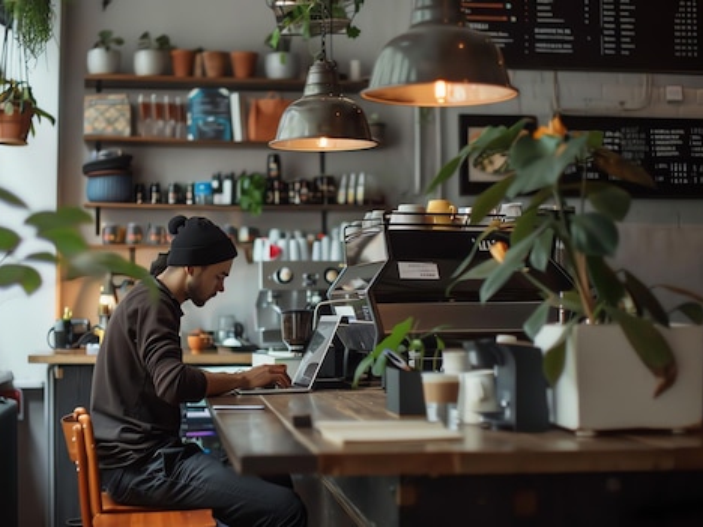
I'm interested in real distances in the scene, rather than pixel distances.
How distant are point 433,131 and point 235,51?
129cm

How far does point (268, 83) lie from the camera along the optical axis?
6.18 meters

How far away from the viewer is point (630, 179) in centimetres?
206

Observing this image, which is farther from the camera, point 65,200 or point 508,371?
point 65,200

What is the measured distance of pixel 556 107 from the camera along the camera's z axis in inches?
240

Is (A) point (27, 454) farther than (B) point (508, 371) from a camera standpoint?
Yes

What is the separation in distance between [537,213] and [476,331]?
1033 mm

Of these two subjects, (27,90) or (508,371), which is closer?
(508,371)

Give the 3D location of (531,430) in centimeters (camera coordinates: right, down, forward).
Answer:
(34, 31, 197)

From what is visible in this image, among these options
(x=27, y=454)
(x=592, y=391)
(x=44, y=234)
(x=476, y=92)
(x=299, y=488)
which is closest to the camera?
(x=44, y=234)

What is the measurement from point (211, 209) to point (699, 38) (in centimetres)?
307

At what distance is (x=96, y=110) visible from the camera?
6016mm

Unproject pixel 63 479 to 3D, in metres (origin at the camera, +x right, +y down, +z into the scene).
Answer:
(-1.44, 1.08, 5.18)

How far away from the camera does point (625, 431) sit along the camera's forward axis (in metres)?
1.97

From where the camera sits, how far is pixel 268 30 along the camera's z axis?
21.1ft

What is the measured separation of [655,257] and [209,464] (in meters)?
3.88

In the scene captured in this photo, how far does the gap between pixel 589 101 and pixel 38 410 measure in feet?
12.1

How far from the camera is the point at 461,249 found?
3.49 meters

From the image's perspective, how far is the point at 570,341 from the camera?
1927 millimetres

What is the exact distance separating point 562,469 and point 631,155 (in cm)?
471

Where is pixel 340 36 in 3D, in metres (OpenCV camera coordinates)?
(-0.07, -1.41, 6.47)

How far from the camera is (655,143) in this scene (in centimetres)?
619

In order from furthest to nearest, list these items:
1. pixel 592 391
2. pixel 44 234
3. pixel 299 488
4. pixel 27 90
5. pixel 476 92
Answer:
1. pixel 27 90
2. pixel 299 488
3. pixel 476 92
4. pixel 592 391
5. pixel 44 234
